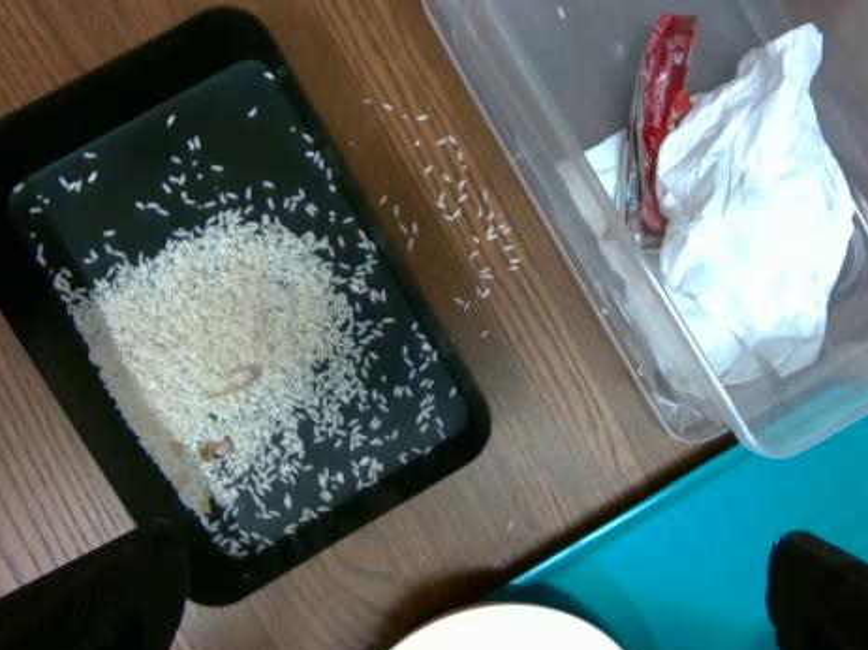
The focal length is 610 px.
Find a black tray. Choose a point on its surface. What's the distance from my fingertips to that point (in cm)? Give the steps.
Where the fingertips would meet: pixel (476, 557), depth ~ 9.5 cm
Black tray: pixel (209, 68), depth ~ 34.0 cm
Ahead = object depth - fingertip depth = 34.0 - 9.5 = 24.5 cm
Right of the fingertips ~ -15.3 cm
Down from the fingertips ~ -18.7 cm
Total distance = sqrt(ahead**2 + right**2 + down**2) = sqrt(24.5**2 + (-15.3)**2 + (-18.7)**2) = 34.4 cm
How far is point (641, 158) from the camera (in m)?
0.344
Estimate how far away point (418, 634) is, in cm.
33.3
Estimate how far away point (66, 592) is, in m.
0.069
